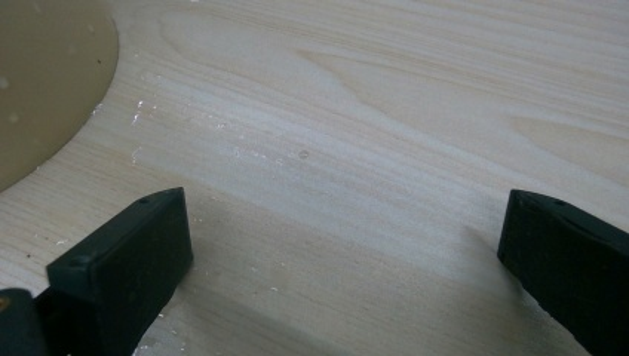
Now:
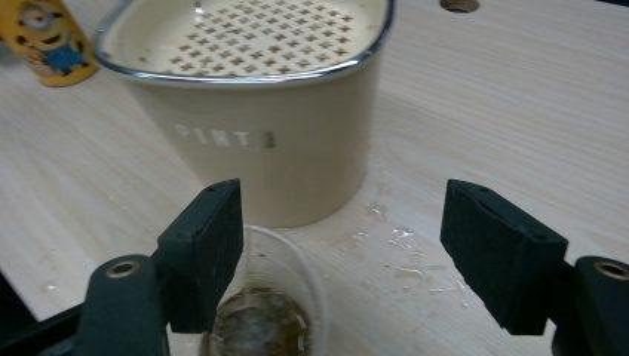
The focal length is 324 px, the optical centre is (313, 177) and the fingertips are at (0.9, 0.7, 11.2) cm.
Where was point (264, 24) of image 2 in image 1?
out of view
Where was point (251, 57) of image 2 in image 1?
out of view
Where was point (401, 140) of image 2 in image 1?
[187, 15]
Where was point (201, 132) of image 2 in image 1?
out of view
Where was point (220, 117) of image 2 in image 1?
out of view
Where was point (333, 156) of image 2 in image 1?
out of view
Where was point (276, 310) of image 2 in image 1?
out of view
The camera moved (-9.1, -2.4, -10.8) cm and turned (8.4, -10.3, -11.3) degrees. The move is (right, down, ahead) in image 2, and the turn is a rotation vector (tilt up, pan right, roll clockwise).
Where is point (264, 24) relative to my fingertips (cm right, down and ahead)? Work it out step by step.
Same point in image 1: out of view, so can't triangulate
Depth ≈ 19.8 cm
Right of the camera = (x − centre x) × depth / focal length = (264 − 313) × 19.8 / 324 = -3.0 cm
Down from the camera = (y − centre y) × depth / focal length = (24 − 177) × 19.8 / 324 = -9.3 cm
From the fingertips = (right, down, depth) − fingertips = (-3.0, -9.3, 19.8) − (0.9, 0.7, 11.2) = (-3.9, -10.0, 8.6) cm
Between the fingers? no
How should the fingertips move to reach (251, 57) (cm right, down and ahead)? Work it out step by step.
Same point in image 1: out of view, so can't triangulate
Depth ≈ 18.0 cm
Right of the camera = (x − centre x) × depth / focal length = (251 − 313) × 18.0 / 324 = -3.4 cm
Down from the camera = (y − centre y) × depth / focal length = (57 − 177) × 18.0 / 324 = -6.7 cm
From the fingertips = (right, down, depth) − fingertips = (-3.4, -6.7, 18.0) − (0.9, 0.7, 11.2) = (-4.3, -7.4, 6.8) cm
Between the fingers? no
